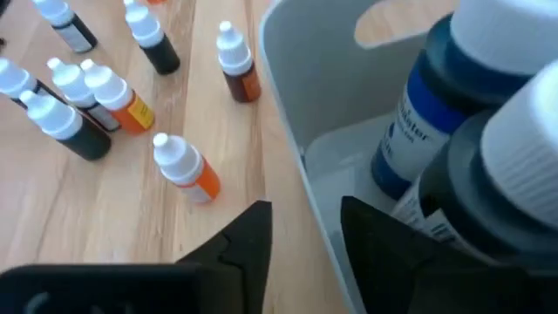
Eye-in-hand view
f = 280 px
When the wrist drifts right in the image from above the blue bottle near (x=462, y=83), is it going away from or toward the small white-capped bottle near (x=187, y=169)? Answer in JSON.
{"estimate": "away from"}
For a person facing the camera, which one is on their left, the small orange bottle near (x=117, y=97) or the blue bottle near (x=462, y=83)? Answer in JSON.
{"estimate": "the blue bottle"}
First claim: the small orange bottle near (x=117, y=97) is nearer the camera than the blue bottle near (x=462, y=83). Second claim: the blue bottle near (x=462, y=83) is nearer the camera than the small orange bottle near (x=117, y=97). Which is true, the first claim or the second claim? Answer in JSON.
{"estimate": "the second claim"}
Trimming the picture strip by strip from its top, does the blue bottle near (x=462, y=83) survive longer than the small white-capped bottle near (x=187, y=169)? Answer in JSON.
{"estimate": "no"}
